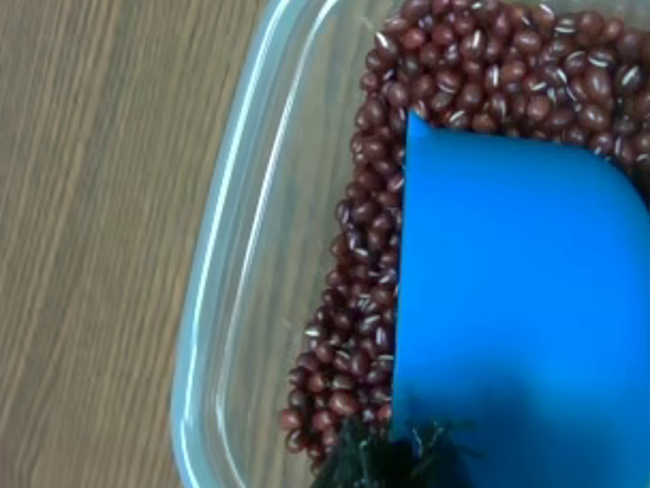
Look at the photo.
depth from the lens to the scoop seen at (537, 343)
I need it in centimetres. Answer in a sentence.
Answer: The scoop seen at (537, 343) has a depth from the camera of 10.8 cm.
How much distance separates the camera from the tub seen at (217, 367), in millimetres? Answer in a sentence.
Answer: The z-distance from the camera to the tub seen at (217, 367) is 172 mm.
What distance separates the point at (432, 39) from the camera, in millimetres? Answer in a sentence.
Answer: The estimated depth of the point at (432, 39) from the camera is 172 mm.
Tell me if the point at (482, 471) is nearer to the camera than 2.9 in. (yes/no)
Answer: no
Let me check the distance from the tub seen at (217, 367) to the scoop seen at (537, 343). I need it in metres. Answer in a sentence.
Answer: In the real scene, the tub seen at (217, 367) and the scoop seen at (537, 343) are separated by 0.088 m, point to point.
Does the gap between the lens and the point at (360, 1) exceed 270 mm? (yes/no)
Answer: no
